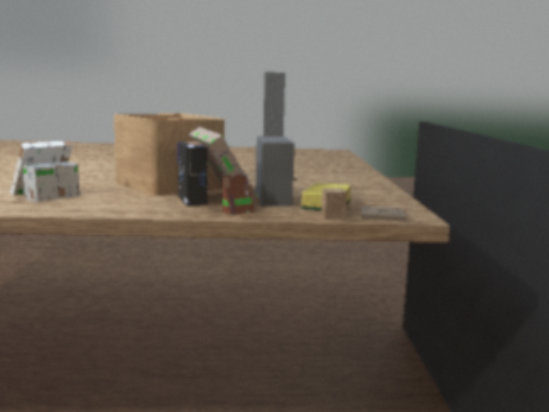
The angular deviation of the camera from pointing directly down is 78 deg.
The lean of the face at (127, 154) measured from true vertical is 0 deg.
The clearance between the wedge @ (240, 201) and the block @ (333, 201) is 112 mm.
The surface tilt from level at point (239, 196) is 70 deg.
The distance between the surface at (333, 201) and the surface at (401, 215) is 113 mm.
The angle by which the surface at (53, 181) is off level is 90 deg.
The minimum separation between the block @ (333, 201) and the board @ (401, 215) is 27 mm.
